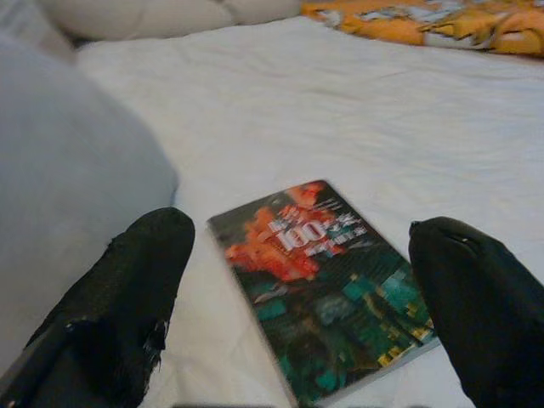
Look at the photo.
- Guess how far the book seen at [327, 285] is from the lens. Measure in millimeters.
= 293
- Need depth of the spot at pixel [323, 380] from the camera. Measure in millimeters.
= 235
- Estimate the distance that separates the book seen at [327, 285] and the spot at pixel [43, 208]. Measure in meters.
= 0.211
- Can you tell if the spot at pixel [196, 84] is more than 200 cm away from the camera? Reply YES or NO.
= NO
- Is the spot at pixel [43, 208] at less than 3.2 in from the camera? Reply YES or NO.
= NO
